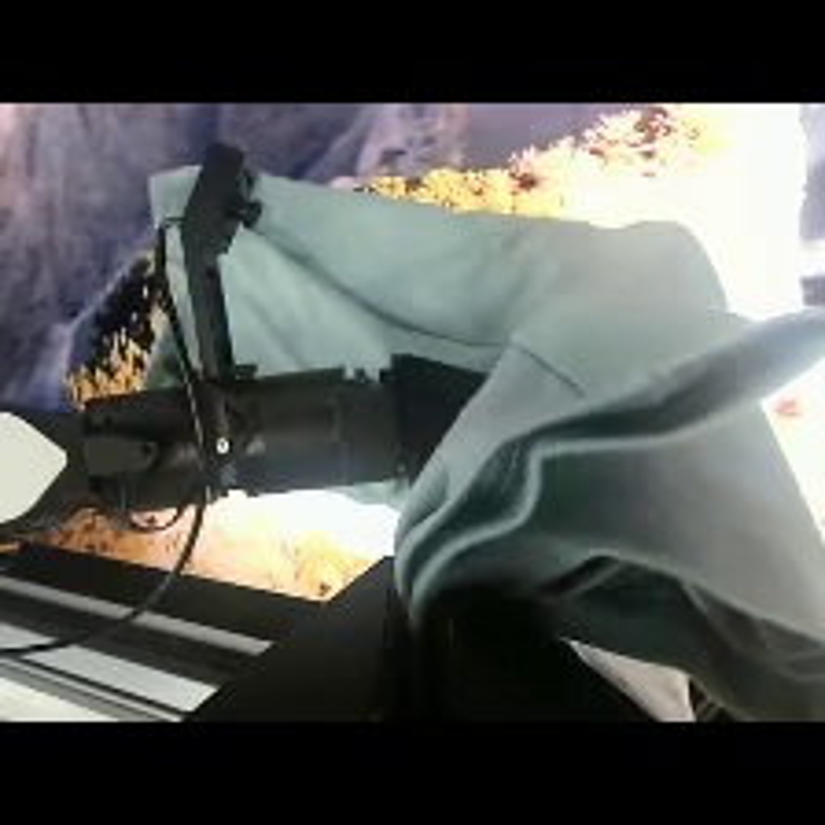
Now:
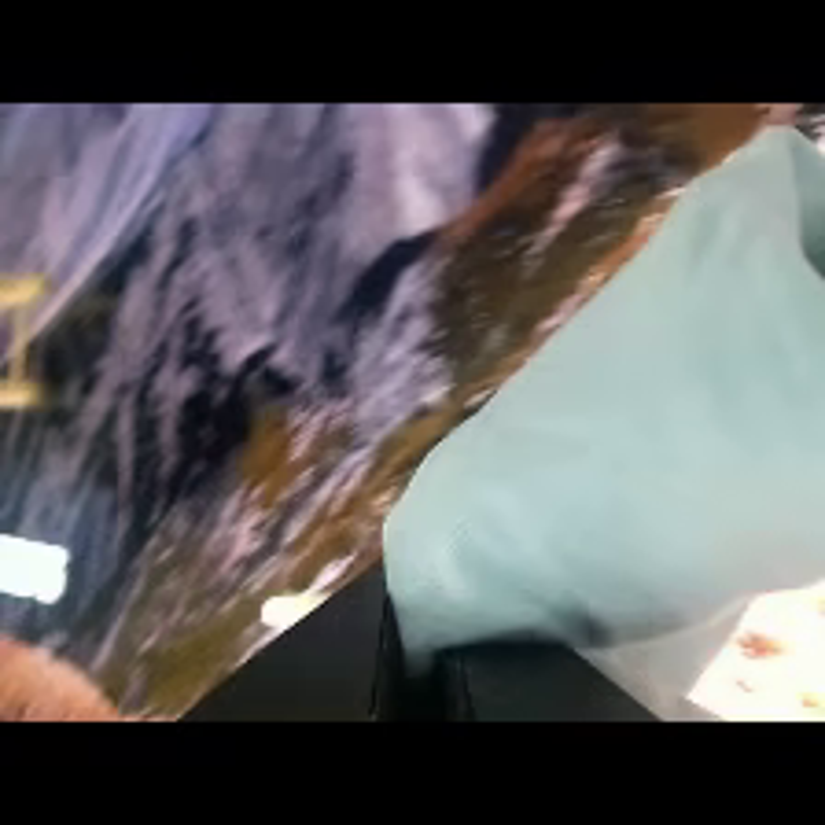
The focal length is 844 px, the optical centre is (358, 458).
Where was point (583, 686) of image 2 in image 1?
on the gripper
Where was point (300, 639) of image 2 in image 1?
on the gripper
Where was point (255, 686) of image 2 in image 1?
on the gripper
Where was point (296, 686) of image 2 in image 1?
on the gripper
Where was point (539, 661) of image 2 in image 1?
on the gripper
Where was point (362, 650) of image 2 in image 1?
on the gripper
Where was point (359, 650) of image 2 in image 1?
on the gripper
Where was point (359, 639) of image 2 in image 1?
on the gripper
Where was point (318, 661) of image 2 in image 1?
on the gripper
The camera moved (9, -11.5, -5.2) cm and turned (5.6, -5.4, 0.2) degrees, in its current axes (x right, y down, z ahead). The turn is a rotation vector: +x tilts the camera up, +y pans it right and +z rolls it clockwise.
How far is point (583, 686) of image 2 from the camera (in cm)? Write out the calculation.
In image 1: it moves with the camera, so can't triangulate
Depth: about 10.7 cm
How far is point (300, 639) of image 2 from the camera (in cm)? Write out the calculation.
In image 1: it moves with the camera, so can't triangulate
Depth: about 12.4 cm
